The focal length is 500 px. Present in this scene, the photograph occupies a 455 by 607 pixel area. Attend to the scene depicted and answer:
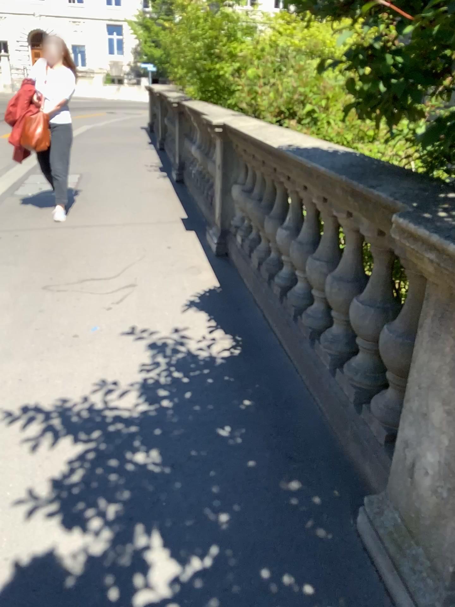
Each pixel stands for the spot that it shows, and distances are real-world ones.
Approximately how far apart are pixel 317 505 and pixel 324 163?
129cm

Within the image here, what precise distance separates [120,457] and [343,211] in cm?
130

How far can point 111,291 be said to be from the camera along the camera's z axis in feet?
11.1

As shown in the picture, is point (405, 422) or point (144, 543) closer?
point (405, 422)

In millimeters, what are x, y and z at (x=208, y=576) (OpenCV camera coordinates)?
(-60, 821, 1484)

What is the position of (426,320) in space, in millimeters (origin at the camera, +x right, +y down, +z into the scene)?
(518, 48, 1296)

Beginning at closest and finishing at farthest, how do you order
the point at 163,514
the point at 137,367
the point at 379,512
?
1. the point at 379,512
2. the point at 163,514
3. the point at 137,367

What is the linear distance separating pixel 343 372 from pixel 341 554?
2.40ft

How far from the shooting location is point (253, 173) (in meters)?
3.33

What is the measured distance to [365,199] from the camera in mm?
1585

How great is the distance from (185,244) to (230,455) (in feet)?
8.71

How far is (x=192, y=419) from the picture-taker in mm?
2166

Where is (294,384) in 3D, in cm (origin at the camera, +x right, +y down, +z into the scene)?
(32, 40, 243)

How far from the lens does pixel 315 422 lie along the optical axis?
2.17 m

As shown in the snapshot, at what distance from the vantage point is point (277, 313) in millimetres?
2826

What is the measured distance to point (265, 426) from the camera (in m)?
2.13

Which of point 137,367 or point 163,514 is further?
point 137,367

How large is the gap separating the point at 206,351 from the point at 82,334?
0.73 metres

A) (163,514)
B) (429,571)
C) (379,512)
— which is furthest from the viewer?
(163,514)

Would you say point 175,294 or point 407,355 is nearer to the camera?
point 407,355

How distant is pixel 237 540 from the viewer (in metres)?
1.60

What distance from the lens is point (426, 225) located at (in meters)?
1.16

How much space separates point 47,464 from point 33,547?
374mm
